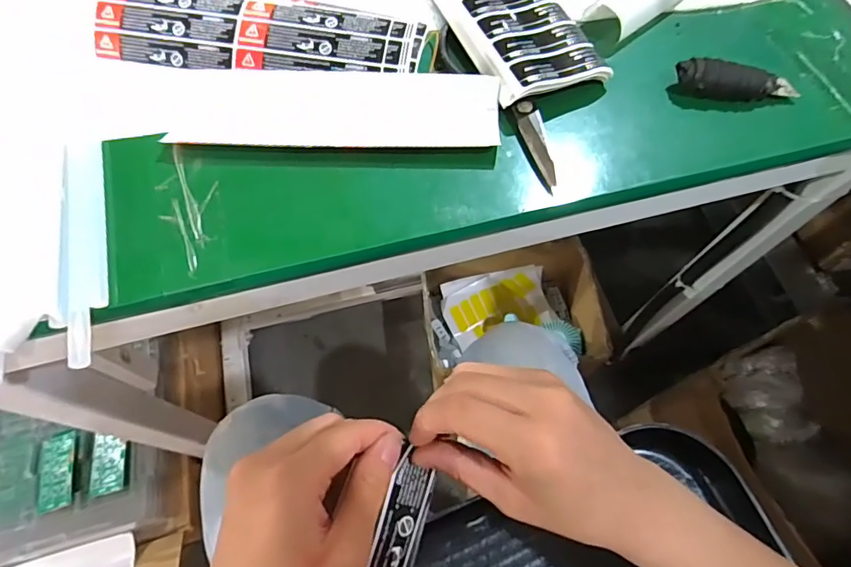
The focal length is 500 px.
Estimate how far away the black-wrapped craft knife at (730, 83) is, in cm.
40.7
